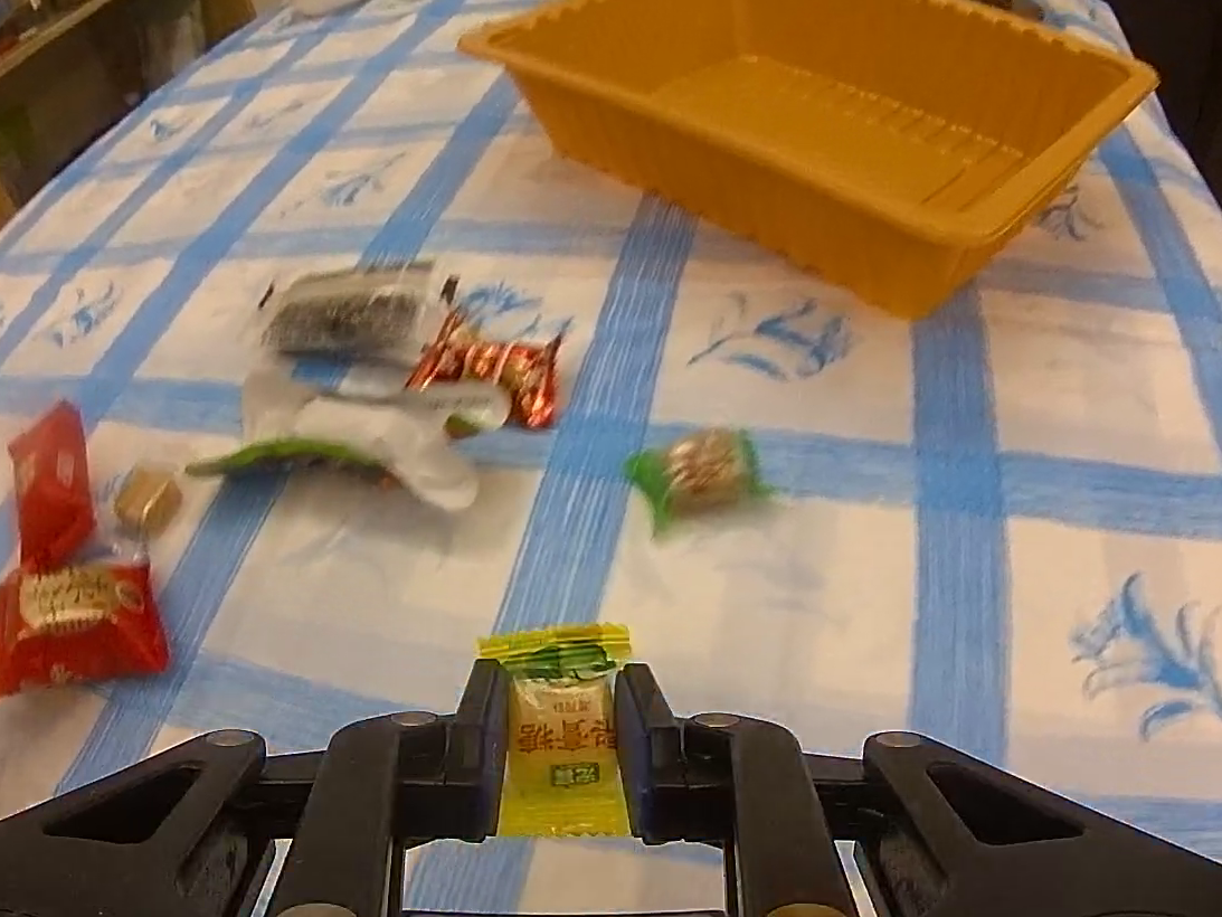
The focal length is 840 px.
1. where is the dark seaweed pack relative to the camera? answer as x, y, z in mm, using x right, y up, z forward.
(-86, 65, 312)
